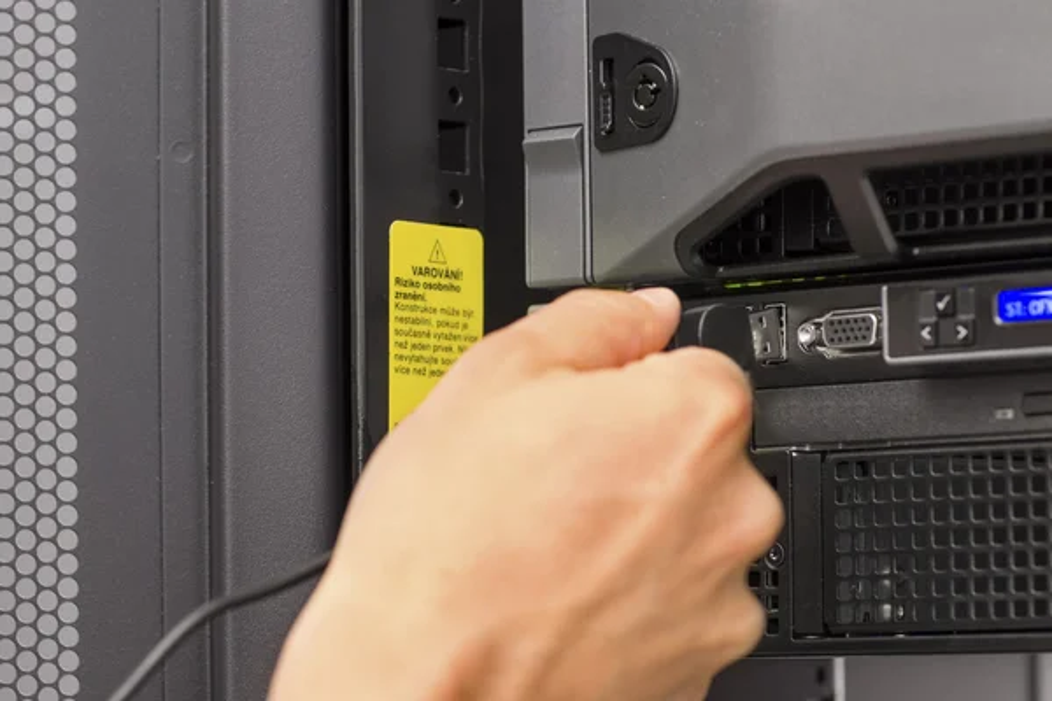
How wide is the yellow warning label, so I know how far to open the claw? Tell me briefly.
The yellow warning label: about 0.035 m.
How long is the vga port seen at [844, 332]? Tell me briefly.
0.031 m, roughly.
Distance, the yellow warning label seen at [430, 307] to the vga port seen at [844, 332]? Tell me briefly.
About 0.165 m.
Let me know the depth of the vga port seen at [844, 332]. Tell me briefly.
The depth is 0.932 m.
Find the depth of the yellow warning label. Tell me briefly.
Somewhere near 0.993 m.
